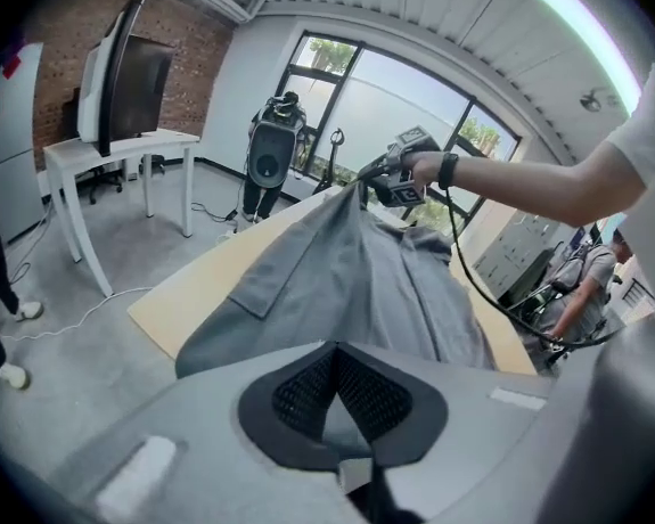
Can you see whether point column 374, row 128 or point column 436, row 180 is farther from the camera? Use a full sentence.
Seen from the camera, of point column 374, row 128 and point column 436, row 180 the further one is point column 374, row 128.

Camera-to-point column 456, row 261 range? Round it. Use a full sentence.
Seen from the camera, point column 456, row 261 lies at a depth of 80cm.

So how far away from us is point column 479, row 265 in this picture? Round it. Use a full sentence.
Measured from the camera, point column 479, row 265 is 171cm away.

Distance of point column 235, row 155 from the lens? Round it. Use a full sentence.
Point column 235, row 155 has a depth from the camera of 229cm.

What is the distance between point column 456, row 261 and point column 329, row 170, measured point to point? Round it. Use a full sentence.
Measured in 3D, the distance from point column 456, row 261 to point column 329, row 170 is 140cm.

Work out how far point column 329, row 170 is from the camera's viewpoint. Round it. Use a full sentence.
From where the picture was taken, point column 329, row 170 is about 160cm away.

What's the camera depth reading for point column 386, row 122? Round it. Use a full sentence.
Looking through the camera, point column 386, row 122 is about 184cm away.

